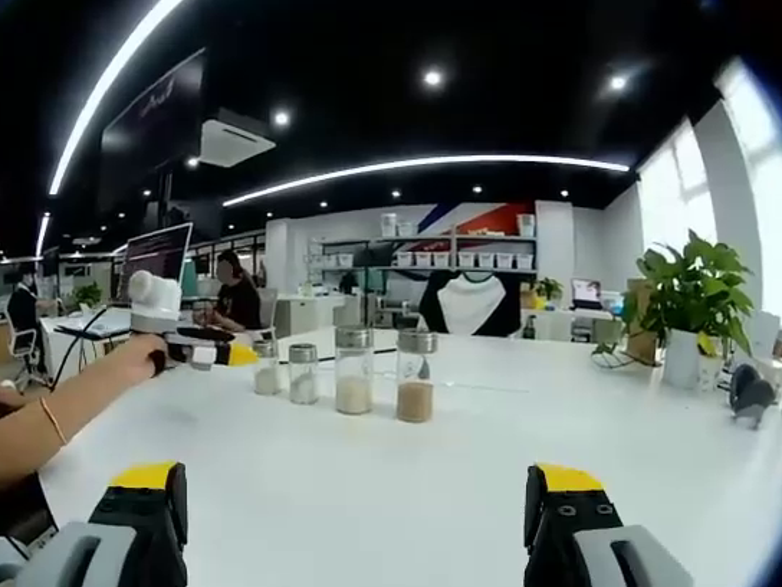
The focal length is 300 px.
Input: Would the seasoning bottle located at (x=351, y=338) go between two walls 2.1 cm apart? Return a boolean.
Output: false
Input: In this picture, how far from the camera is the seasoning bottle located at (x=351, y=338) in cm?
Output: 41.4
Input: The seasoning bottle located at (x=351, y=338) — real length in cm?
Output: 12.5
